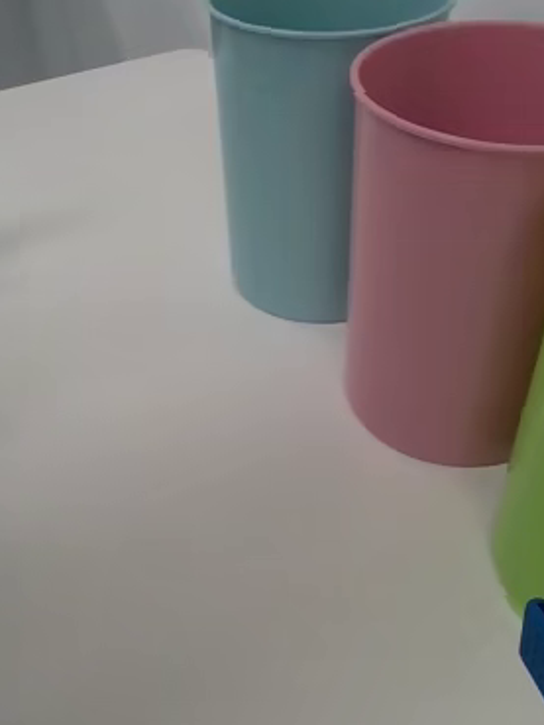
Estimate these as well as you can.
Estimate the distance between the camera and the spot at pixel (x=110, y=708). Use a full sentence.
From where the picture was taken, the spot at pixel (x=110, y=708) is about 38.2 cm away.
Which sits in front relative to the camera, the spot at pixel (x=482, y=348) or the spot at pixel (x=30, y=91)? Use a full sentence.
Depth-wise, of the spot at pixel (x=482, y=348) and the spot at pixel (x=30, y=91), the nearer is the spot at pixel (x=482, y=348).
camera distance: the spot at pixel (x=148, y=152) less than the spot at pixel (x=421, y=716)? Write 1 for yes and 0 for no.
0
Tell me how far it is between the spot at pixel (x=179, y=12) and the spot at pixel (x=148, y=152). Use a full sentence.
The spot at pixel (x=179, y=12) and the spot at pixel (x=148, y=152) are 38.2 cm apart.
